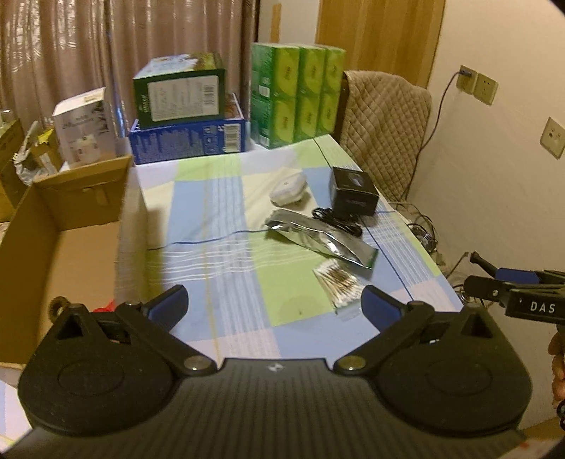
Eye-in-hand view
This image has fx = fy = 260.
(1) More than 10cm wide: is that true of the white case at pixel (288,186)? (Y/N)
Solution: N
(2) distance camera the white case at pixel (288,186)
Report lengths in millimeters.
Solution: The camera is 474mm from the white case at pixel (288,186).
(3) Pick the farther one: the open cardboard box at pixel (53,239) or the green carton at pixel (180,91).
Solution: Farther: the green carton
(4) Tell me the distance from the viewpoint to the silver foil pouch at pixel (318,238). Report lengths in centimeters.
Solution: 39.7cm, roughly.
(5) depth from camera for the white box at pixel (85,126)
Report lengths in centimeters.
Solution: The depth is 45.9cm.
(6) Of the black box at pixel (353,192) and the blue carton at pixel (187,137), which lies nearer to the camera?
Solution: The closer one is the black box.
